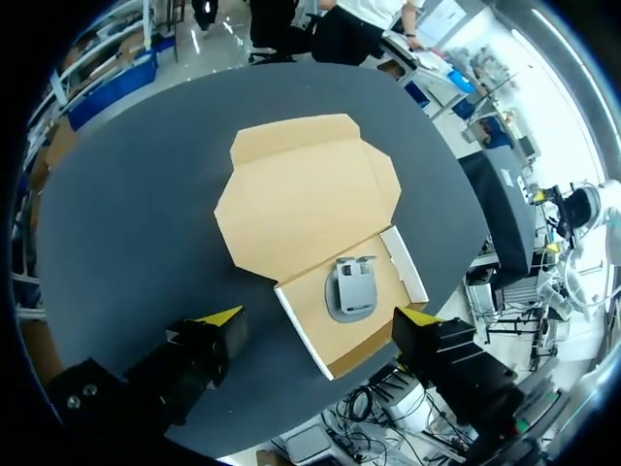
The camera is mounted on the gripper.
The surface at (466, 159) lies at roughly 0.810 metres from the camera.
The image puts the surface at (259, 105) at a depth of 0.327 metres.
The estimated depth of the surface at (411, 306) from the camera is 0.317 metres.
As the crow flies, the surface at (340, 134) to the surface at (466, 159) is 0.965 metres.
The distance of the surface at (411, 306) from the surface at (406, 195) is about 0.218 metres.
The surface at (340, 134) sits 0.258 metres from the camera.
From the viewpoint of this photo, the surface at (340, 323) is 0.282 metres away.
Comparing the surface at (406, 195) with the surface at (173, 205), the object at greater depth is the surface at (406, 195).
